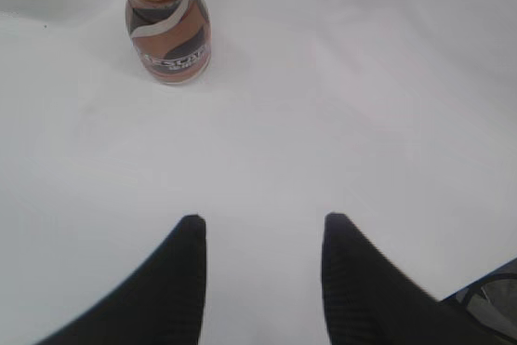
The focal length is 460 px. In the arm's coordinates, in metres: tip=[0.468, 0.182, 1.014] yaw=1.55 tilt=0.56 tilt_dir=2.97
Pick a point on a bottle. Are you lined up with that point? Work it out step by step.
Bottle: pixel (165, 12)
Spot straight below the gripper: (231, 223)
Error right in the picture: about -0.047 m
Error up in the picture: about 0.125 m
Picture right, in the arm's axes = (cos(yaw), sin(yaw)) = (cos(1.55), sin(1.55)) = (0.021, 1.000)
Picture up, in the arm's axes = (-sin(yaw), cos(yaw)) = (-1.000, 0.021)
Move = error right * picture right + error up * picture up = -0.047 * (0.021, 1.000) + 0.125 * (-1.000, 0.021) = (-0.126, -0.044) m
New position = tip + move = (0.468, 0.182) + (-0.126, -0.044) = (0.342, 0.138) m
Length of the move = sqrt((-0.126)^2 + (-0.044)^2) = 0.133 m
Lined up (within 0.02 m)? 0.133 >= 0.02, so no
